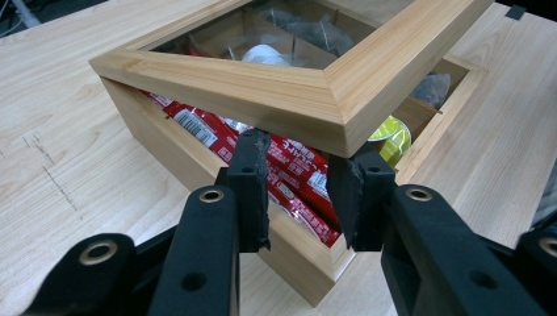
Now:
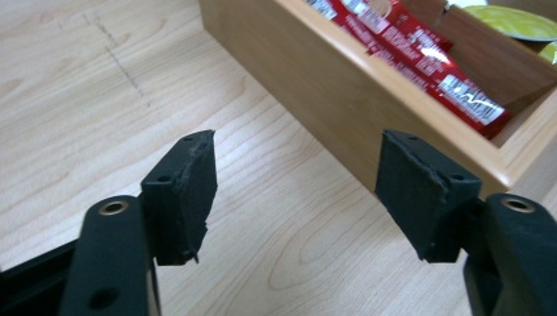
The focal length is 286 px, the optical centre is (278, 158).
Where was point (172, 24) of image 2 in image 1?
[105, 136]
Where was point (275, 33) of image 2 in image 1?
[175, 154]
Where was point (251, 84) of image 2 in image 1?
[173, 184]
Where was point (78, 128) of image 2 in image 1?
[13, 252]
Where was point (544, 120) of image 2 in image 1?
hidden
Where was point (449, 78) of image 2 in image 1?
[315, 175]
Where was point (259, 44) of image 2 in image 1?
[169, 157]
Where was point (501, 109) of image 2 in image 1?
hidden
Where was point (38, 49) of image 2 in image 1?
out of view
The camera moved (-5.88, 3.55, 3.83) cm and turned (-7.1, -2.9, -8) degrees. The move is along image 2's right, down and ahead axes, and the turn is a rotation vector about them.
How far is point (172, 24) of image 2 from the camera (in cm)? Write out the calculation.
Same point in image 1: (105, 136)
Lens distortion: small
Corrected for the turn = (105, 136) rotated by (7.1, 2.9, 8) degrees = (128, 78)
Parallax in y = 78 - 24 = 54 px
Pixels from centre = 78 - 158 = -80 px
Depth = (focal length · move down - pixels from centre · move ahead) / parallax = (286 · 3.55 - (-80) · 3.83) / 54 = (1015.3 - (-306.4)) / 54 = 1321.7 / 54 = 24.5 cm
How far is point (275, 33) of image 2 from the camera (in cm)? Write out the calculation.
Same point in image 1: (175, 154)
Lens distortion: small
Corrected for the turn = (175, 154) rotated by (7.1, 2.9, 8) degrees = (194, 105)
Parallax in x = 194 - 275 = -81 px
Pixels from centre = 194 - 278 = -84 px
Depth = (focal length · move right - pixels from centre · move ahead) / parallax = (286 · (-5.88) - (-84) · 3.83) / (-81) = (-1681.68 - (-321.72)) / (-81) = -1359.96 / (-81) = 16.8 cm
